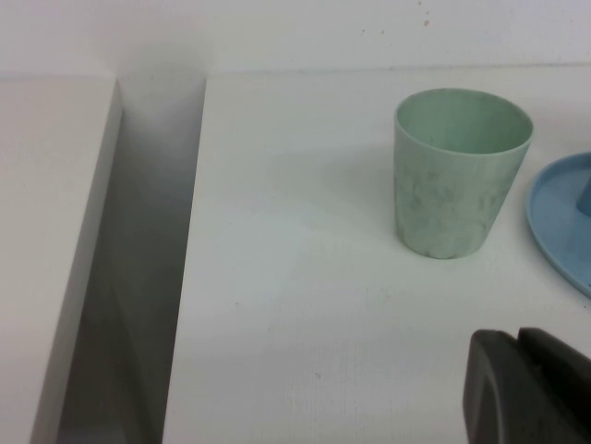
Query: What's the overall length of the green cup at (459, 172)?
[A] 110 millimetres [B] 75 millimetres
Result: A
Query: How wide is the green cup at (459, 172) where the fingers would close on it?
[A] 335 millimetres [B] 71 millimetres [C] 32 millimetres [D] 154 millimetres
Result: B
Query: Need the closer of the green cup at (459, 172) and the stand at (554, 223) to the camera.
[A] the green cup [B] the stand
Result: A
